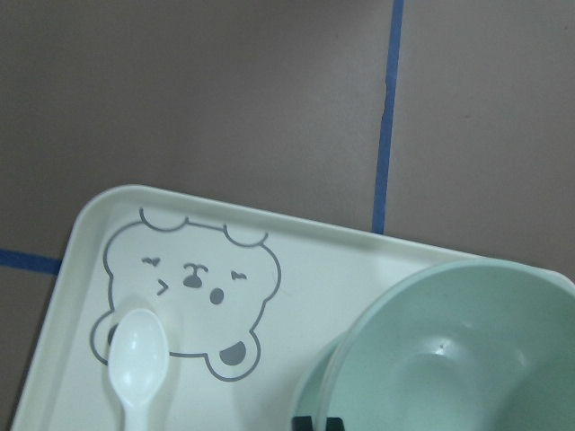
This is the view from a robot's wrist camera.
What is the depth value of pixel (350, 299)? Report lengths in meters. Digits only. 0.292
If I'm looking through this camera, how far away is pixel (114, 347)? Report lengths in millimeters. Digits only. 243
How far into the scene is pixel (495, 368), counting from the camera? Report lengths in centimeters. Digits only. 21.1
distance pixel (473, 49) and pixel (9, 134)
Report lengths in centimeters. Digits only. 37.7
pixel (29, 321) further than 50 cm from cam no
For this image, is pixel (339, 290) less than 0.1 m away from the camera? no
